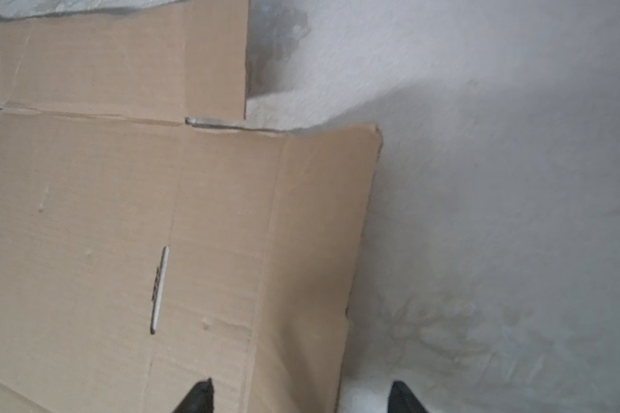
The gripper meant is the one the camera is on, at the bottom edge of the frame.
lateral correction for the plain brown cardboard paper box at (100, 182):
Left.
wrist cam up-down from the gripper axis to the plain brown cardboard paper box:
27 mm up.
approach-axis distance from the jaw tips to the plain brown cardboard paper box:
104 mm.
